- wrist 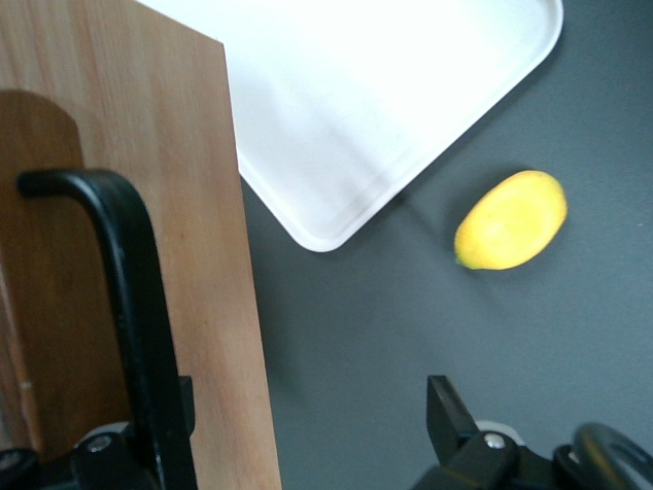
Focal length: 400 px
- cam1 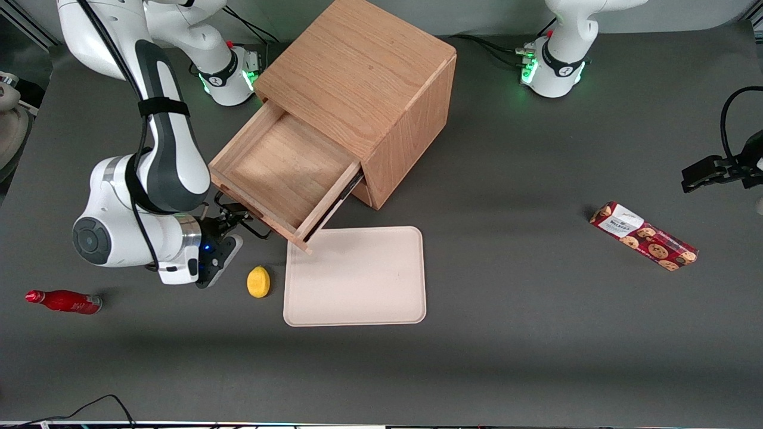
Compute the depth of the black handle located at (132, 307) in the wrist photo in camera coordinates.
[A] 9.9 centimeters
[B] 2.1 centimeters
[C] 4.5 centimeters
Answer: [A] 9.9 centimeters
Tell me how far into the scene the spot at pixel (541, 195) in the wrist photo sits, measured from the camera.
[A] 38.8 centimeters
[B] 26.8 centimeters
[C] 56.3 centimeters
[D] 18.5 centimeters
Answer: [B] 26.8 centimeters
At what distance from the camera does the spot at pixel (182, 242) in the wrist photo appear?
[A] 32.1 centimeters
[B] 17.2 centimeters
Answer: [B] 17.2 centimeters
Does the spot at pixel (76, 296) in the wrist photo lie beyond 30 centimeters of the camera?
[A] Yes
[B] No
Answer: [B] No
